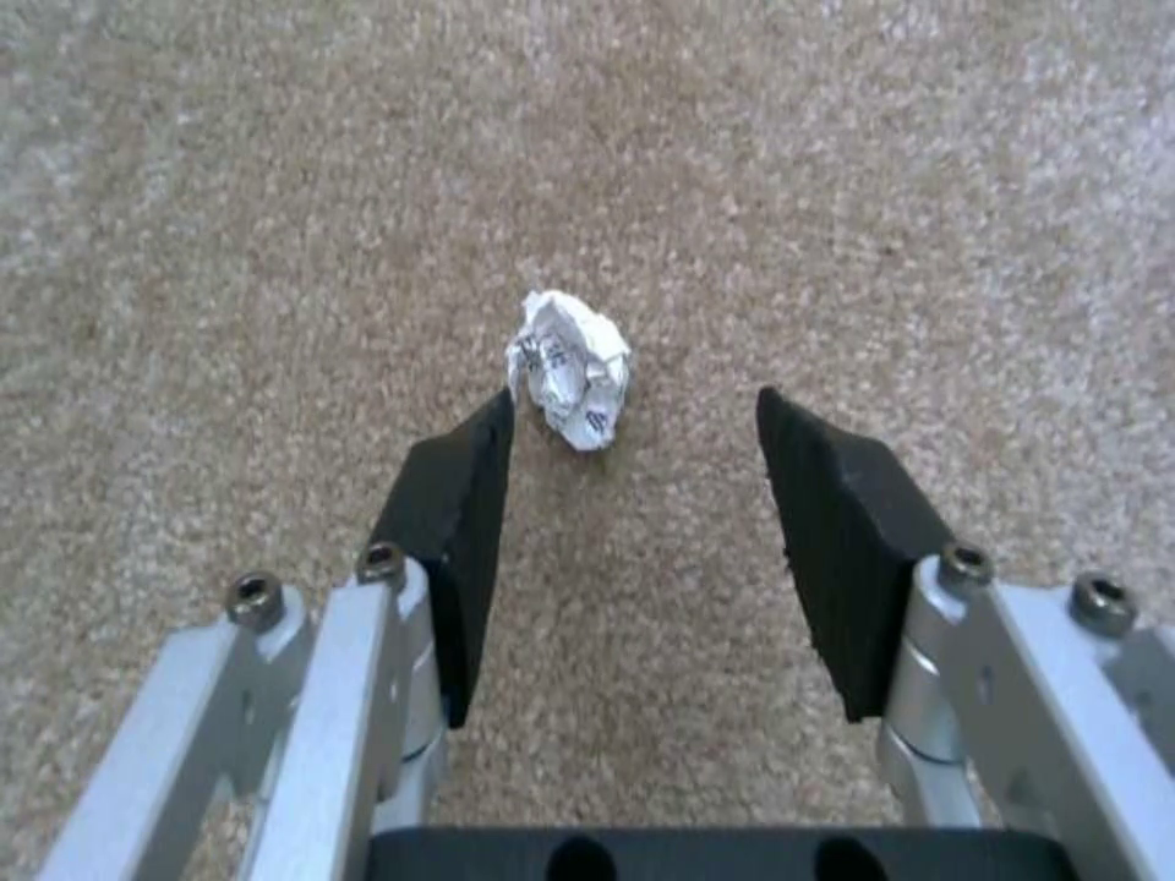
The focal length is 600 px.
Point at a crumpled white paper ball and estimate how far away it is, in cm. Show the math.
Position in the image: (570, 366)
Endpoints: (505, 349), (627, 391)
Size in the image = sqrt((627 - 505)^2 + (391 - 349)^2) = 129 px
Actual size ≈ 3.2 cm
Distance = focal length * actual size / size in the image = 600 * 3.2 / 129 = 14.9 cm
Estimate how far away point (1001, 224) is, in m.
0.17
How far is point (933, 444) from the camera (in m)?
0.16
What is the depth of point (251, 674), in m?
0.07
